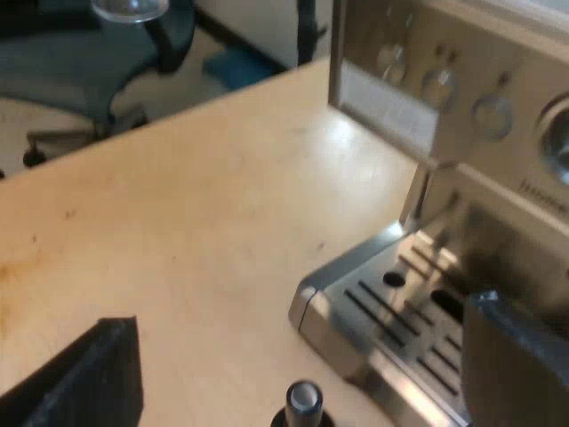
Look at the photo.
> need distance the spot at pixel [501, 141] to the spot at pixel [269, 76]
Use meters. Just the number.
2.118
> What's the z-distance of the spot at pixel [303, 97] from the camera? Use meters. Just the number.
0.758
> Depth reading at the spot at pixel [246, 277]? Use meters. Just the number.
0.524
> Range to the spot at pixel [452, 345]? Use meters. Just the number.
0.407
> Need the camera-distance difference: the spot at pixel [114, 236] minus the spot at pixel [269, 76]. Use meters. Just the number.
-1.705
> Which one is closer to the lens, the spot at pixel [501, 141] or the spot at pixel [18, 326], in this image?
spot at pixel [501, 141]
